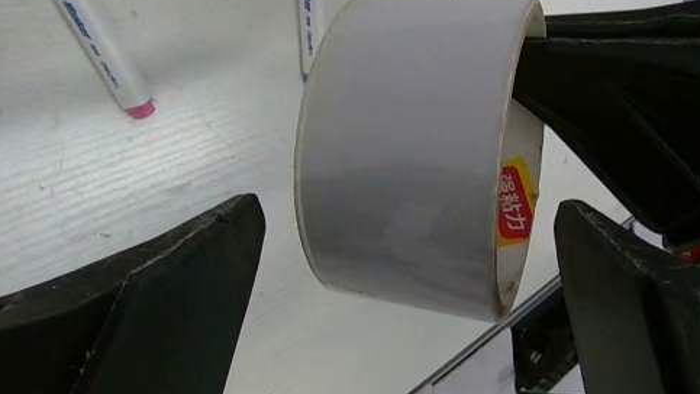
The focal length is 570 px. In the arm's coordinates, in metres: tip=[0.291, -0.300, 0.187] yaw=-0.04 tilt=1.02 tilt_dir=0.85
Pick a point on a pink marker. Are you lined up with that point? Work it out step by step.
Pink marker: pixel (92, 23)
Spot straight below the gripper: (165, 140)
Offset right in the picture ≈ -0.029 m
Offset up in the picture ≈ 0.052 m
Picture right, in the arm's axes = (cos(yaw), sin(yaw)) = (cos(-0.04), sin(-0.04)) = (0.999, -0.040)
Picture up, in the arm's axes = (-sin(yaw), cos(yaw)) = (0.040, 0.999)
Move = offset right × picture right + offset up × picture up = -0.029 × (0.999, -0.040) + 0.052 × (0.040, 0.999) = (-0.027, 0.053) m
Goal = tip + move = (0.291, -0.300) + (-0.027, 0.053) = (0.264, -0.247) m
Length of the move = √((-0.027)² + 0.053²) = 0.059 m
Lined up (within 0.02 m)? 0.059 ≥ 0.02, so no
